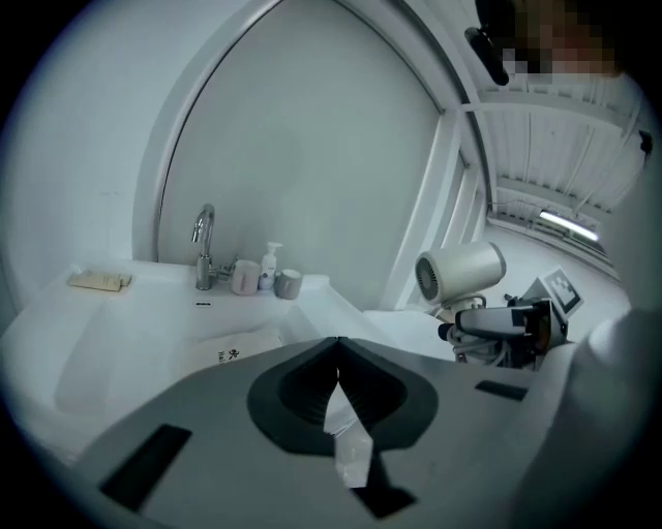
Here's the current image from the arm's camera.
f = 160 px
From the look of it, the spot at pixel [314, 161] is 64.6 cm from the camera.
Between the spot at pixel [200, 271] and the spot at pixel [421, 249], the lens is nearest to the spot at pixel [200, 271].
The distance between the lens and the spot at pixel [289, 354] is 8.4 cm.
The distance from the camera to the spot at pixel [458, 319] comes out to 16.7 cm.
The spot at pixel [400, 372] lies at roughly 6.5 cm from the camera.
